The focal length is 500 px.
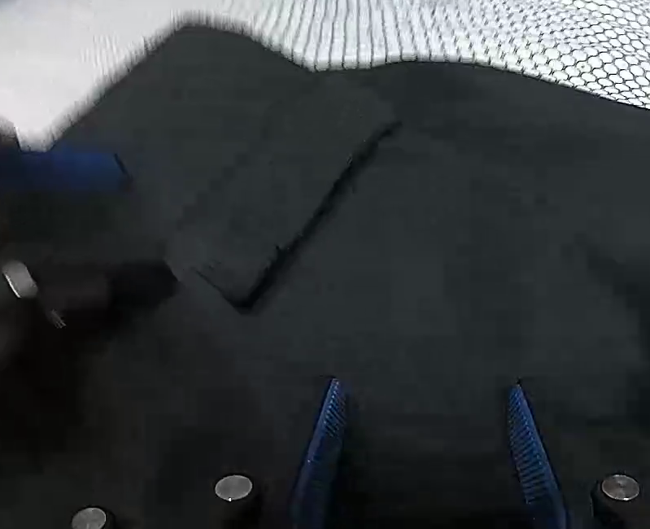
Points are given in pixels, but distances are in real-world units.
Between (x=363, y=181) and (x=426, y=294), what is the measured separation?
0.164 ft

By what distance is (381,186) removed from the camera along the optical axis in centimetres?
18.2

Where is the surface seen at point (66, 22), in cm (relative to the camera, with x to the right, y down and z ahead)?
(-30.1, -26.1, 45.9)

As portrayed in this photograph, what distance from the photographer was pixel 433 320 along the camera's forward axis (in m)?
0.158

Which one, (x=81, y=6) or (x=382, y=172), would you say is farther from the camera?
(x=81, y=6)

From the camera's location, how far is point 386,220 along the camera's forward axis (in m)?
0.175

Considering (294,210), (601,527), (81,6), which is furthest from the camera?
(81,6)

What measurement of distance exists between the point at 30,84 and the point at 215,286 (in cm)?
35.3

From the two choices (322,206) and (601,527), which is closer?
(601,527)

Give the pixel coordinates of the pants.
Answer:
(527, 216)

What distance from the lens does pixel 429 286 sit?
0.537 ft

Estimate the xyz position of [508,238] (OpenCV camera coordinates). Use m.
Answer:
(0.063, -0.009, 0.164)

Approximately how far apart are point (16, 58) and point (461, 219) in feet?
1.636

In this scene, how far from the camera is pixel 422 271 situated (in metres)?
0.166

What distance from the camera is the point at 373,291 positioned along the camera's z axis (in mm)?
166

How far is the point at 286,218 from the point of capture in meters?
0.178

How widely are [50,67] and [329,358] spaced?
40.6cm

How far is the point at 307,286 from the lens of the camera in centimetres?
17.0
